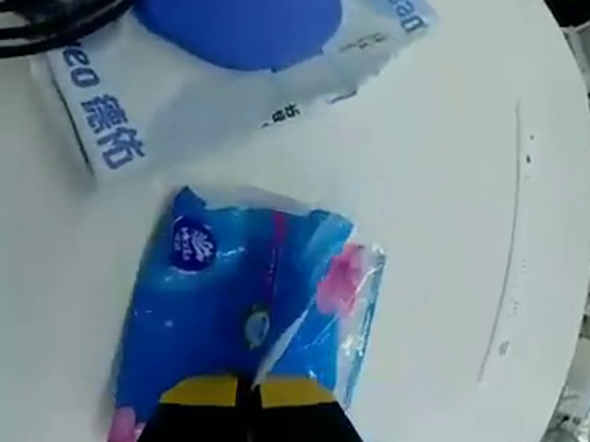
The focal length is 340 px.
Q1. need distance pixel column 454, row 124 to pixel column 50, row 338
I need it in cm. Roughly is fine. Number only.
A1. 27

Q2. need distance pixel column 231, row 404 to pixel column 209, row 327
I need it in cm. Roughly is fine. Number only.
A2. 4

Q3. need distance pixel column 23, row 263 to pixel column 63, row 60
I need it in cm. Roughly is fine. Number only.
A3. 8

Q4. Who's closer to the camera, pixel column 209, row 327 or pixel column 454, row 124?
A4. pixel column 209, row 327

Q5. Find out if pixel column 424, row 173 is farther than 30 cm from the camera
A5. no

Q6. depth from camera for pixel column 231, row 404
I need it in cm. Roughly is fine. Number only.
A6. 8

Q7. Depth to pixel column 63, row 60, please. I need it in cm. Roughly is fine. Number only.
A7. 9

